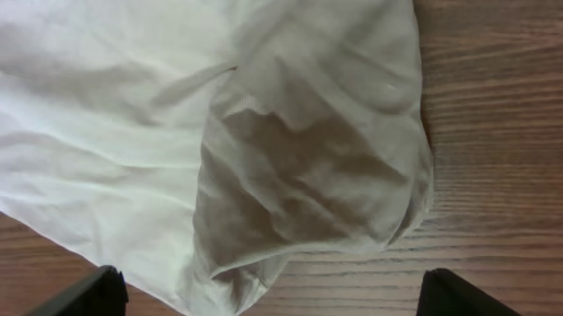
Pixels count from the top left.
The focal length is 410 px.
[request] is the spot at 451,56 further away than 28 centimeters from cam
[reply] No
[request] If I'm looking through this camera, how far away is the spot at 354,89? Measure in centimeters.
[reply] Seen from the camera, the spot at 354,89 lies at a depth of 19.5 centimeters.
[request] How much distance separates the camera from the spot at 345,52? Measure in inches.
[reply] The distance from the camera to the spot at 345,52 is 7.5 inches.
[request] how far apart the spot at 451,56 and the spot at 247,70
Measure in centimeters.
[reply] Going straight from the spot at 451,56 to the spot at 247,70 covers 9.6 centimeters.
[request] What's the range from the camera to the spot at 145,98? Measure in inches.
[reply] The depth of the spot at 145,98 is 9.1 inches.
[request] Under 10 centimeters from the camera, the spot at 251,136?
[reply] No
